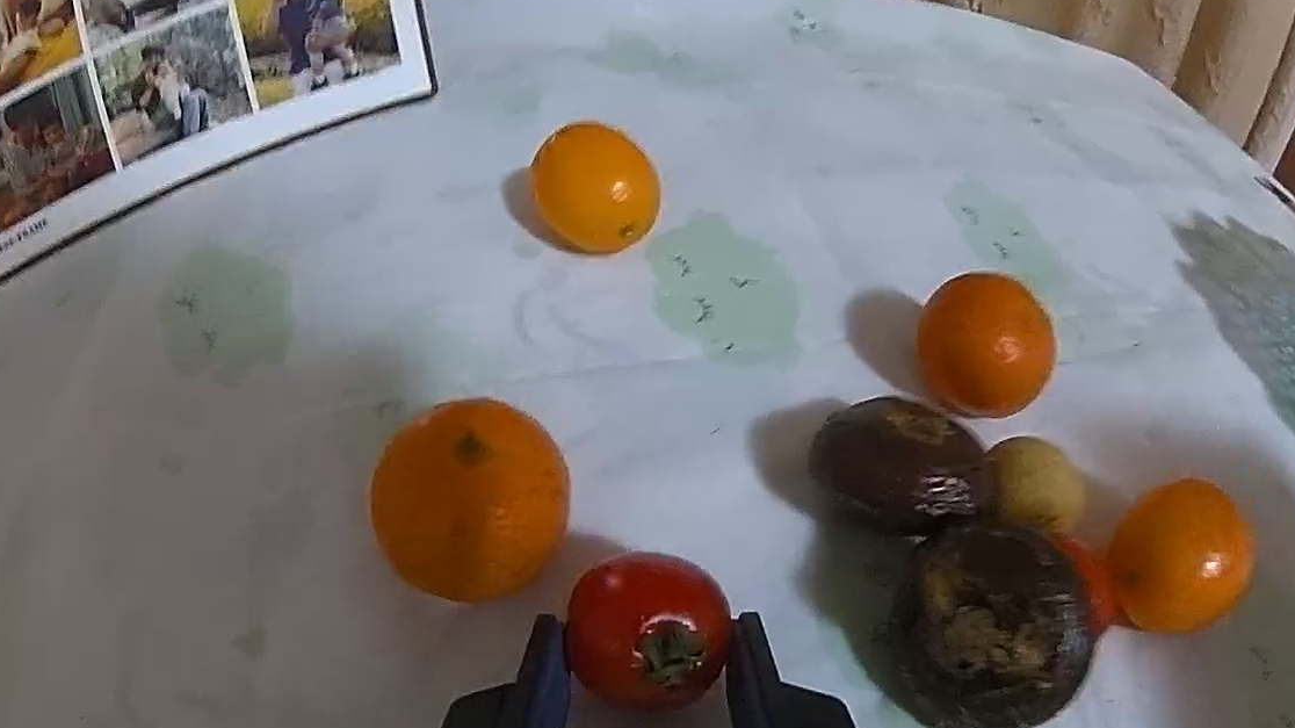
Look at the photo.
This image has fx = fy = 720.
**In a depth map where nearer surfaces are rendered brighter, which of the red persimmon or the paler orange @ (598, 187) would appear brighter?**
the red persimmon

**Would pushing the red persimmon to the left, as seen from the camera, move it toward the small tan fruit @ (1039, 483)?**
no

**In the picture, is moving to the clipped photo board @ (122, 71) from the centre a move towards or away from the left edge?**
towards

**If this photo were printed on thin paper and viewed from the front, which side would the clipped photo board @ (122, 71) be on, right or left?**
left

**Which object has less sideways clearance from the picture's right border, the small tan fruit @ (1039, 483) or the red persimmon?**
the small tan fruit

